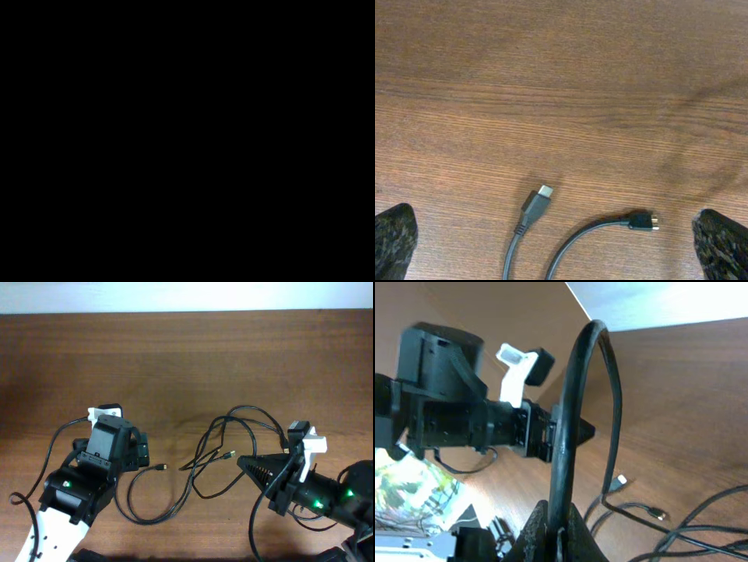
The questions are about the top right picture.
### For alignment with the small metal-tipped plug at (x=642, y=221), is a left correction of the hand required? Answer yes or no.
no

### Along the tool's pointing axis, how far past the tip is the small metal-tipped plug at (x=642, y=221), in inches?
5.1 inches

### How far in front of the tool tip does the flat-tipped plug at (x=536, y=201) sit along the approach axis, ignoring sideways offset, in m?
0.132 metres

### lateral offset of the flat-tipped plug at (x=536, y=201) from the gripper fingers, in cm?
2.2 centimetres left

